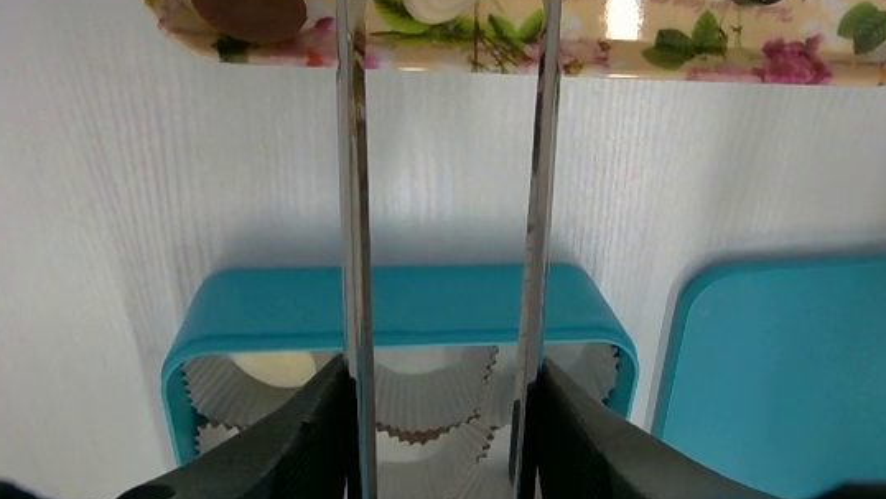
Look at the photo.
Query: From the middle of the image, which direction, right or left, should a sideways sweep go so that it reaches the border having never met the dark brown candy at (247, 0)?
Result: Right
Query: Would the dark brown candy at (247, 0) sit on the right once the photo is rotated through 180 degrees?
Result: Yes
